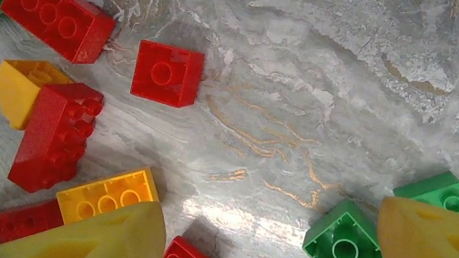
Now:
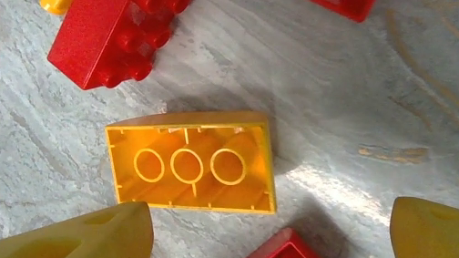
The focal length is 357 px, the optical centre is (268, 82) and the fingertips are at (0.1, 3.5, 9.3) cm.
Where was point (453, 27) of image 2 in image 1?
[240, 99]
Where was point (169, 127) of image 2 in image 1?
[94, 184]
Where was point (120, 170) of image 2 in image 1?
[68, 218]
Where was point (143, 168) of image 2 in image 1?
[82, 214]
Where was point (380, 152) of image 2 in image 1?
[222, 176]
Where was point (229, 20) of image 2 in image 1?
[126, 115]
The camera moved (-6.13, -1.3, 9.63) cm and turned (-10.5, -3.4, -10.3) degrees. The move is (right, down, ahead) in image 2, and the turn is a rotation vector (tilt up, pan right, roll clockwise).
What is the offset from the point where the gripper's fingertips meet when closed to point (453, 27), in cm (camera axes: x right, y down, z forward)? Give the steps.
In image 1: (240, 99)
Lens distortion: small
Corrected for the turn = (240, 99) rotated by (10.5, 3.4, 10.3) degrees = (264, 30)
Disparity in x = 264 − 453 = -189 px
Pixels from centre = 264 − 268 = -4 px
Depth = (focal length × move right − pixels from centre × move ahead) ÷ disparity = (357 × (-6.13) − (-4) × 9.63) ÷ (-189) = (-2188.41 − (-38.52)) ÷ (-189) = -2149.89 ÷ (-189) = 11.4 cm
Right of the camera = (x − centre x) × depth ÷ focal length = (453 − 268) × 11.4 ÷ 357 = 5.9 cm
Down from the camera = (y − centre y) × depth ÷ focal length = (27 − 82) × 11.4 ÷ 357 = -1.8 cm
Offset = (right, down, depth) − fingertips = (5.9, -1.8, 11.4) − (0.1, 3.5, 9.3) = (5.8, -5.3, 2.1) cm
Between the fingers? no
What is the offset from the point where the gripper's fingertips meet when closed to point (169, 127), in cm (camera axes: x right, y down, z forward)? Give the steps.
In image 1: (94, 184)
Lens distortion: small
Corrected for the turn = (94, 184) rotated by (10.5, 3.4, 10.3) degrees = (115, 86)
Disparity in x = 115 − 169 = -54 px
Pixels from centre = 115 − 268 = -153 px
Depth = (focal length × move right − pixels from centre × move ahead) ÷ disparity = (357 × (-6.13) − (-153) × 9.63) ÷ (-54) = (-2188.41 − (-1473.39)) ÷ (-54) = -715.02 ÷ (-54) = 13.2 cm
Right of the camera = (x − centre x) × depth ÷ focal length = (169 − 268) × 13.2 ÷ 357 = -3.7 cm
Down from the camera = (y − centre y) × depth ÷ focal length = (127 − 82) × 13.2 ÷ 357 = 1.7 cm
Offset = (right, down, depth) − fingertips = (-3.7, 1.7, 13.2) − (0.1, 3.5, 9.3) = (-3.8, -1.8, 3.9) cm
Between the fingers? no
